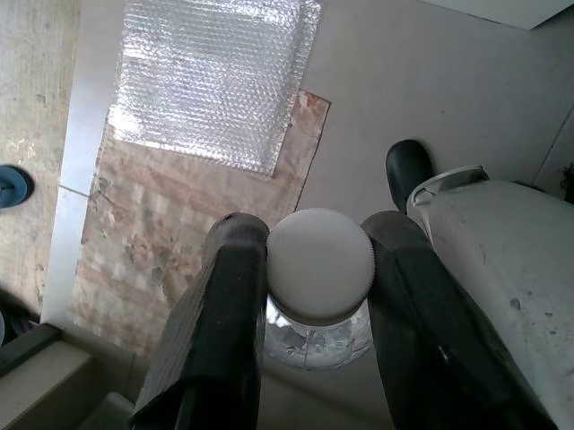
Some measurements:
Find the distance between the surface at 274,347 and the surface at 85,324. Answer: 86.6 cm
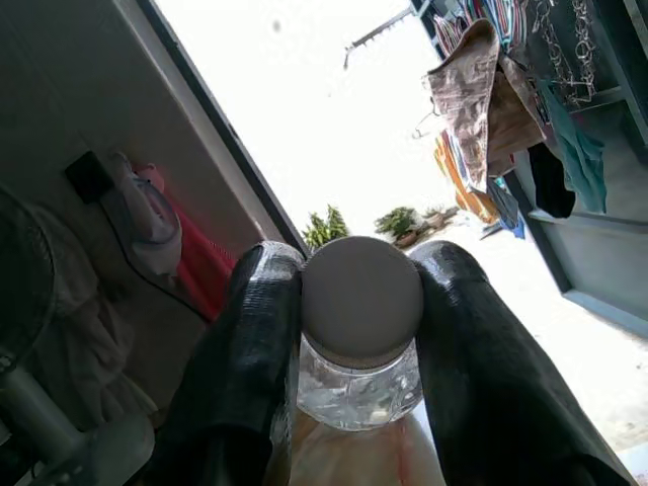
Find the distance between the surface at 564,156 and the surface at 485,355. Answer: 117.2 cm
